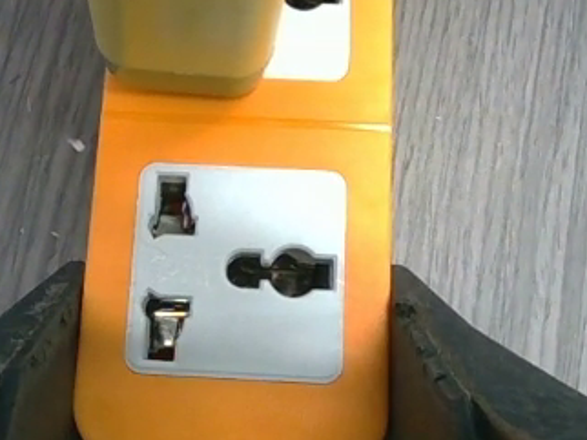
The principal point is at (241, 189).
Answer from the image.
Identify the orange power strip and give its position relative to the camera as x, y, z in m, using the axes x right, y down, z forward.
(0.007, 0.035, 0.115)
